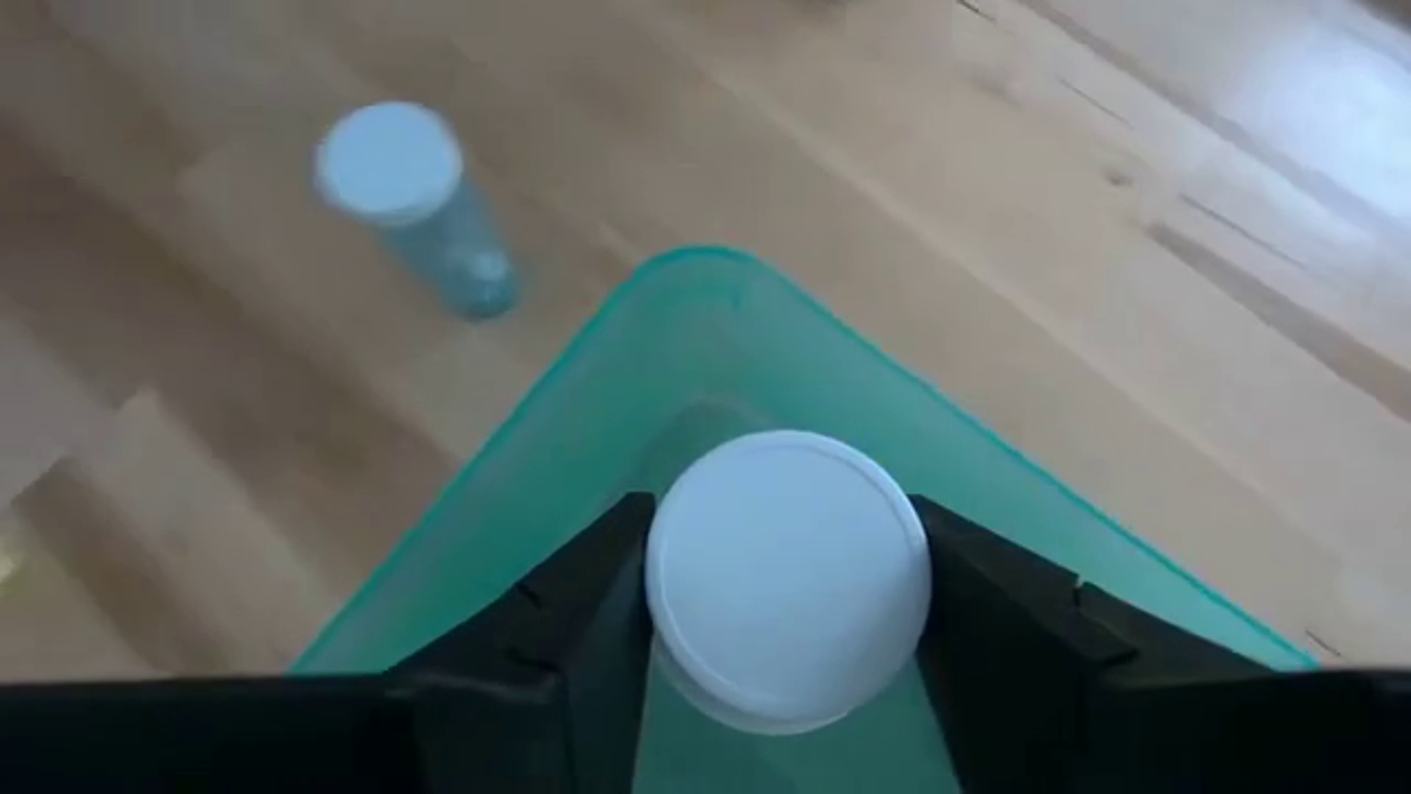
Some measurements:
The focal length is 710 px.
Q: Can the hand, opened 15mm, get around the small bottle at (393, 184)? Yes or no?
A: no
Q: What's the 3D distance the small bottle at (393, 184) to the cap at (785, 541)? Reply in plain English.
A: About 114mm.
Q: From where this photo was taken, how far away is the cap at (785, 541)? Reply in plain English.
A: Around 91mm.
